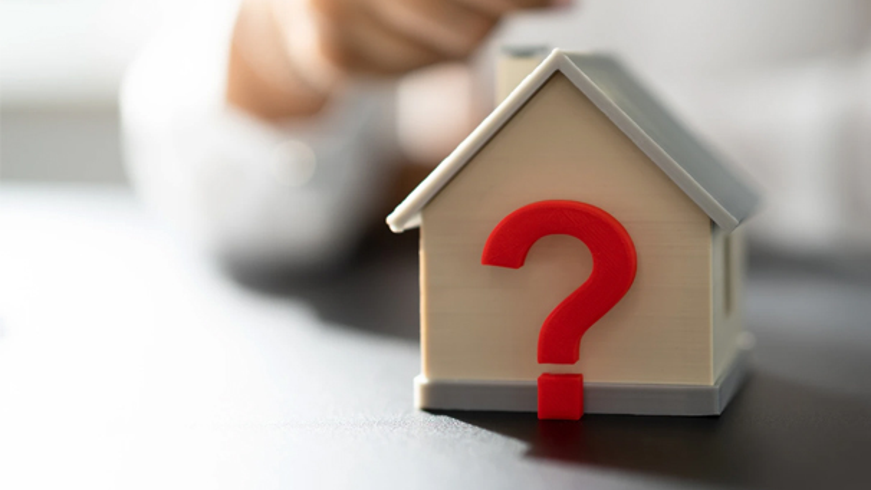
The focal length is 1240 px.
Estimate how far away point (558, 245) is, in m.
0.261
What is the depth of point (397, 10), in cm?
36.0
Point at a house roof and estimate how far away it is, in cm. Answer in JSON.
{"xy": [625, 118], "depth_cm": 25.5}
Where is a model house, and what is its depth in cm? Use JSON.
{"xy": [647, 211], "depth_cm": 25.9}
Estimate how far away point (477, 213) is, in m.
0.263
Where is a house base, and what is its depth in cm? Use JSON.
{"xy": [591, 394], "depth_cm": 26.0}
